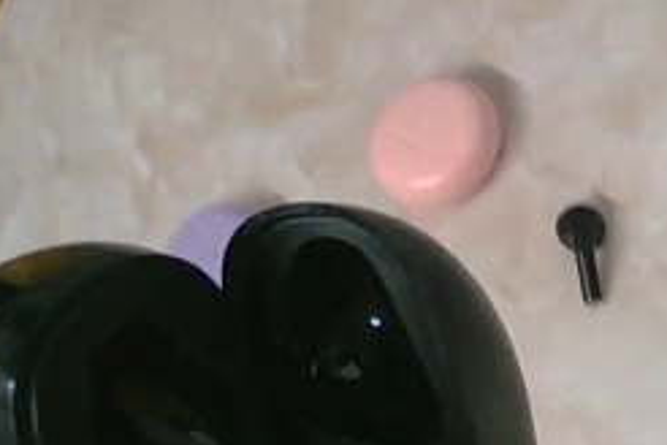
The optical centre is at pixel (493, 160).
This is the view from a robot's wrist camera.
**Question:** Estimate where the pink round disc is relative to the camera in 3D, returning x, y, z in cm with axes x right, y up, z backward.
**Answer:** [-2.0, 0.9, -37.0]

